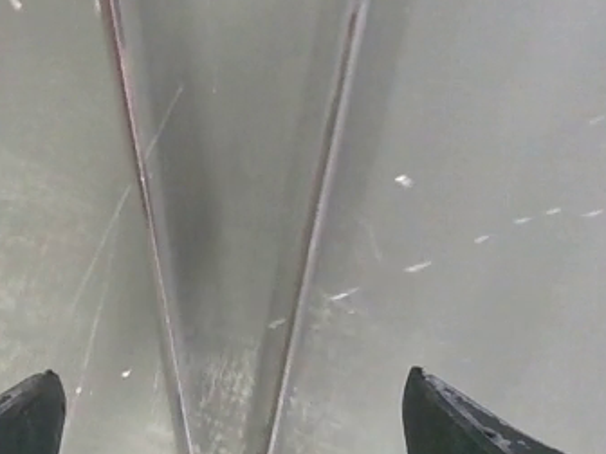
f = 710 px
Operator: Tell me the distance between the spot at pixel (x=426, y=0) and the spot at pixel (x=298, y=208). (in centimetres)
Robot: ~7.6 centimeters.
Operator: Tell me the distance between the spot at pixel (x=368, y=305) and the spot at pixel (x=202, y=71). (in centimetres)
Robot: ~9.2 centimeters.
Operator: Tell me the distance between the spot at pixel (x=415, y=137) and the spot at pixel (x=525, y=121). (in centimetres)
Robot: ~3.8 centimeters.
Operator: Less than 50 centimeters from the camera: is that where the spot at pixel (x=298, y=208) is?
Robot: Yes.
